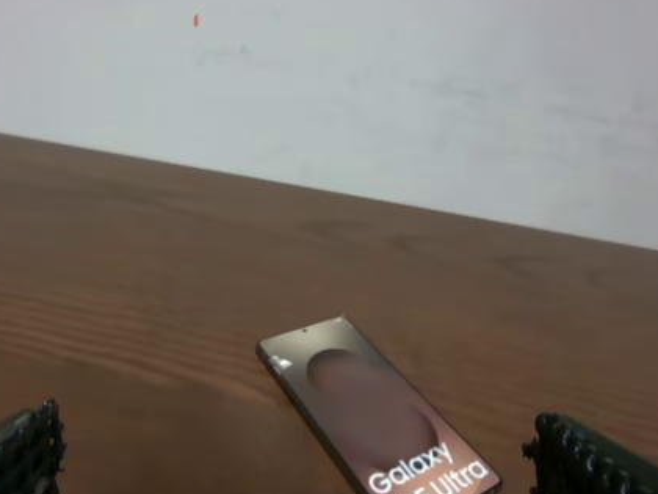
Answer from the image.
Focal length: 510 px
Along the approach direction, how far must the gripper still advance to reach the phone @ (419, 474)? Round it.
5 in from the fingertips.
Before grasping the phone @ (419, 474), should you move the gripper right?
Yes
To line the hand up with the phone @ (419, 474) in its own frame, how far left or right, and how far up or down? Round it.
Go 2 in right and 6 in down.
